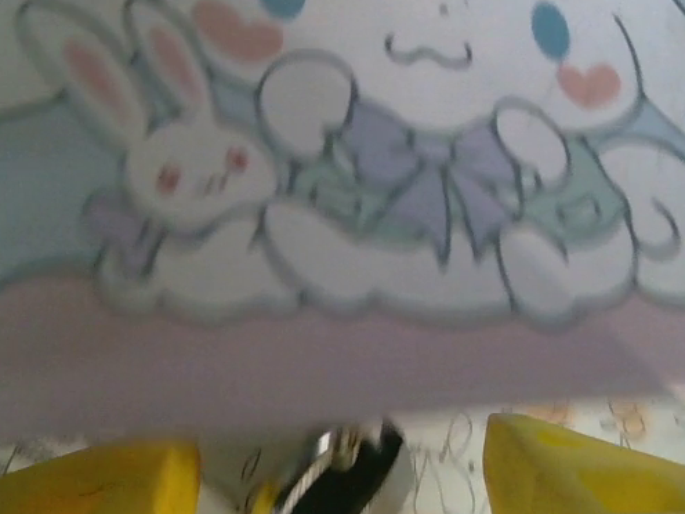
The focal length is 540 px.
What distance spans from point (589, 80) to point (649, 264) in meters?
0.024

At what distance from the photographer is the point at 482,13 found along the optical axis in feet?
0.213

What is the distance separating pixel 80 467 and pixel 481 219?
63 mm

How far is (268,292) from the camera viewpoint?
4.9 cm

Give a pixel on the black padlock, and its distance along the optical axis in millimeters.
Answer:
(330, 503), 91 millimeters

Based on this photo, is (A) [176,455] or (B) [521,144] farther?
(A) [176,455]

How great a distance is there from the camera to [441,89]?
6.0cm

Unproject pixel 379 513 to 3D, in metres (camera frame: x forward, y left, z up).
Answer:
(0.121, -0.008, -0.057)

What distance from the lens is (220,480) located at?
11.2 centimetres

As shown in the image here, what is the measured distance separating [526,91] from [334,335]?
3.8 centimetres

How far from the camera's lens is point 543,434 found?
0.270ft

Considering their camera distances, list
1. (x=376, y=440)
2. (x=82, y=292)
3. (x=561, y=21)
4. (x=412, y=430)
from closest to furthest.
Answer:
(x=82, y=292) < (x=561, y=21) < (x=376, y=440) < (x=412, y=430)

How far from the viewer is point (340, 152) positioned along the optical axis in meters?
0.055

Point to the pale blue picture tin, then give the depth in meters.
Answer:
[341,137], 0.055 meters

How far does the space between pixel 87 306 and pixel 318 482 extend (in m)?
0.060

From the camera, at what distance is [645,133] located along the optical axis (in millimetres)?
68

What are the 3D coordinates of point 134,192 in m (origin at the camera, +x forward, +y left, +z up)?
(0.048, 0.019, 0.006)

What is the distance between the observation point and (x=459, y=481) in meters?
0.128

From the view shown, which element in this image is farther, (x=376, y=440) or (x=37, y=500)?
(x=376, y=440)
